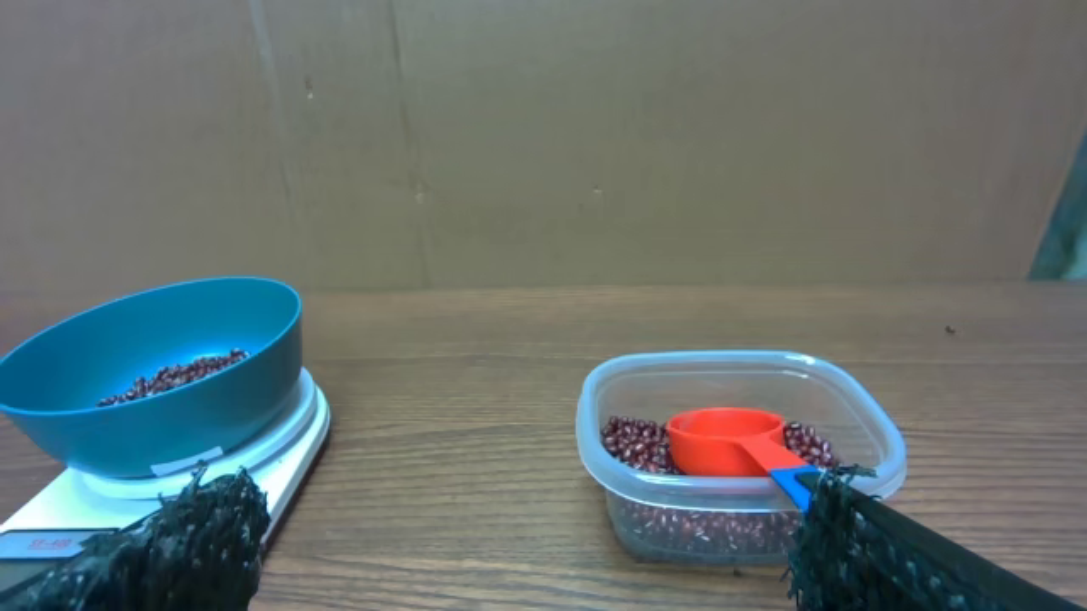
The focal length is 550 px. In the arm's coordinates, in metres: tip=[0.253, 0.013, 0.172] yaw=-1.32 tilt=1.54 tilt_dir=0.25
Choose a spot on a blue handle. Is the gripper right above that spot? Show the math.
Blue handle: pixel (783, 476)
Going straight down, the gripper lands: below the image
Offset right in the image ≈ 0.101 m
Offset up in the image ≈ 0.110 m
Image right, in the arm's axes = (cos(yaw), sin(yaw)) = (cos(-1.32), sin(-1.32)) = (0.248, -0.969)
Image up, in the arm's axes = (-sin(yaw), cos(yaw)) = (0.969, 0.248)
Move = offset right × image right + offset up × image up = 0.101 × (0.248, -0.969) + 0.110 × (0.969, 0.248) = (0.132, -0.071) m
Target = tip + move = (0.253, 0.013) + (0.132, -0.071) = (0.385, -0.058) m
Length of the move = √(0.132² + (-0.071)²) = 0.150 m
Lined up (within 0.02 m)? 0.150 ≥ 0.02, so no
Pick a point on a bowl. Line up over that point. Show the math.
Bowl: pixel (141, 438)
Going straight down, the gripper lands: below the image
Offset right in the image ≈ -0.217 m
Offset up in the image ≈ 0.157 m
Image right, in the arm's axes = (cos(yaw), sin(yaw)) = (cos(-1.32), sin(-1.32)) = (0.248, -0.969)
Image up, in the arm's axes = (-sin(yaw), cos(yaw)) = (0.969, 0.248)
Move = offset right × image right + offset up × image up = -0.217 × (0.248, -0.969) + 0.157 × (0.969, 0.248) = (0.098, 0.249) m
Target = tip + move = (0.253, 0.013) + (0.098, 0.249) = (0.351, 0.262) m
Length of the move = √(0.098² + 0.249²) = 0.268 m
Lined up before the move (within 0.02 m)? 0.268 ≥ 0.02, so no
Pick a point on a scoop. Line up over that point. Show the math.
Scoop: pixel (726, 440)
Going straight down, the gripper lands: below the image
Offset right in the image ≈ 0.091 m
Offset up in the image ≈ 0.156 m
Image right, in the arm's axes = (cos(yaw), sin(yaw)) = (cos(-1.32), sin(-1.32)) = (0.248, -0.969)
Image up, in the arm's axes = (-sin(yaw), cos(yaw)) = (0.969, 0.248)
Move = offset right × image right + offset up × image up = 0.091 × (0.248, -0.969) + 0.156 × (0.969, 0.248) = (0.174, -0.049) m
Target = tip + move = (0.253, 0.013) + (0.174, -0.049) = (0.427, -0.036) m
Length of the move = √(0.174² + (-0.049)²) = 0.181 m
Lined up before the move (within 0.02 m)? 0.181 ≥ 0.02, so no
